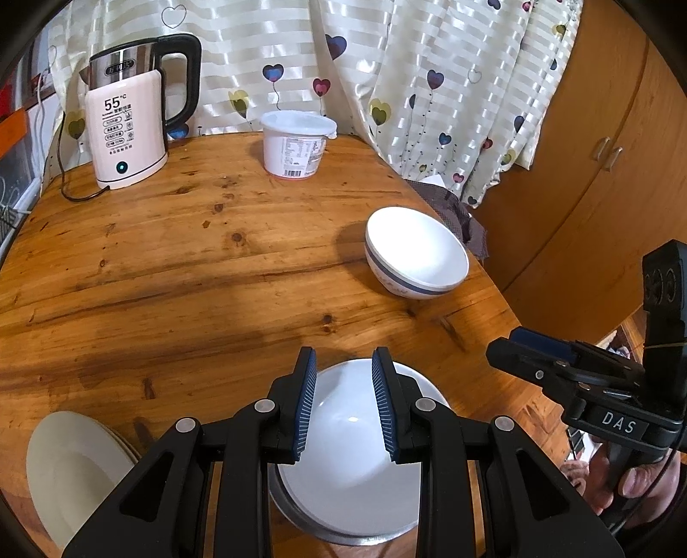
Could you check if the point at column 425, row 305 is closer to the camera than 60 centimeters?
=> Yes
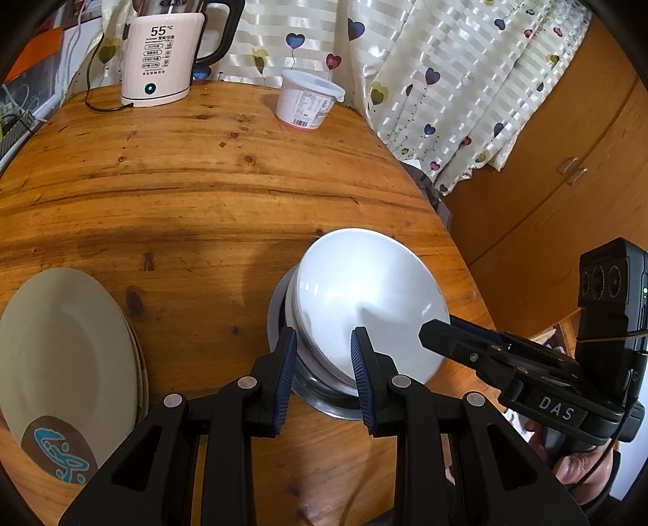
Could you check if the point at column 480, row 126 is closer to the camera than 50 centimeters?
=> No
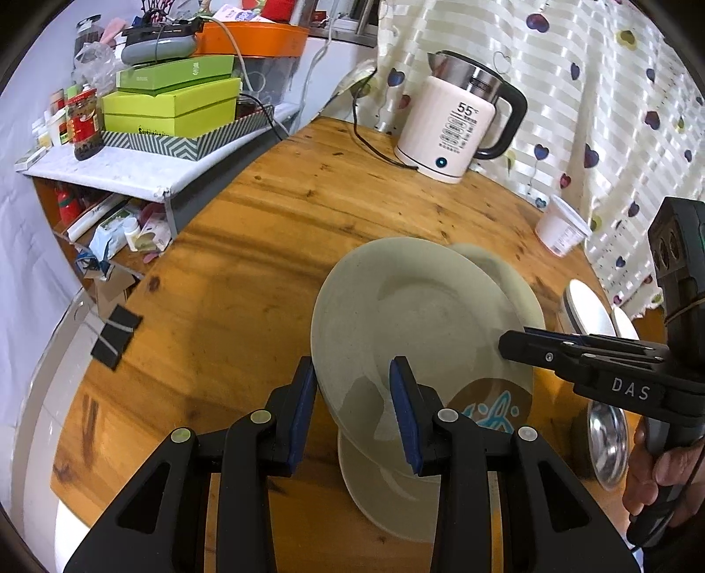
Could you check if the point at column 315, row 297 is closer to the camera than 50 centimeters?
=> Yes
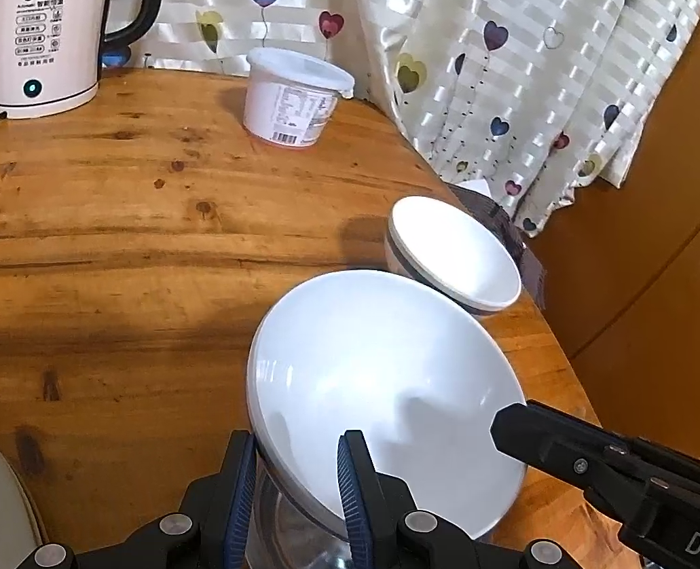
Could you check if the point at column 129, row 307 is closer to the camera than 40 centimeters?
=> Yes
